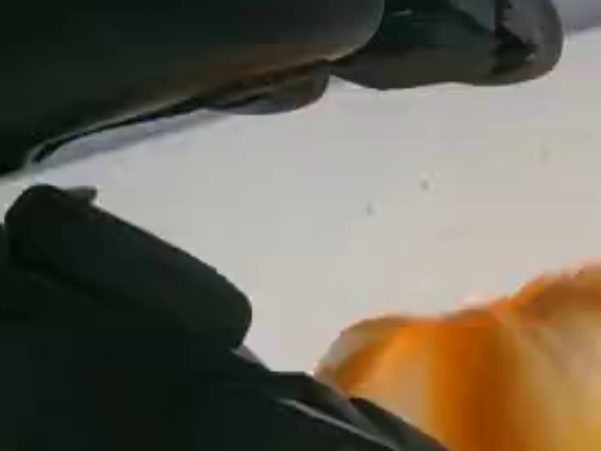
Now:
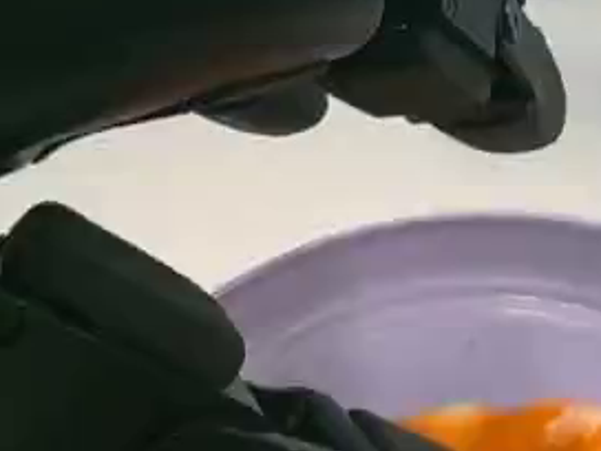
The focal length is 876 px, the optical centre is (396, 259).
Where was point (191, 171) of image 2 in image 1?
out of view
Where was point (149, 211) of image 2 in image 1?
out of view
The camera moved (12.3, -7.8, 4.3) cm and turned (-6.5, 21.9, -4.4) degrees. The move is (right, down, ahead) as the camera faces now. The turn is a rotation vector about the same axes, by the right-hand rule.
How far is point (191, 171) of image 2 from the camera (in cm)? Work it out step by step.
In image 1: out of view, so can't triangulate
Depth by eye ≈ 36.2 cm
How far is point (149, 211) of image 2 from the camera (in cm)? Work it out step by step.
In image 1: out of view, so can't triangulate
Depth by eye ≈ 33.9 cm
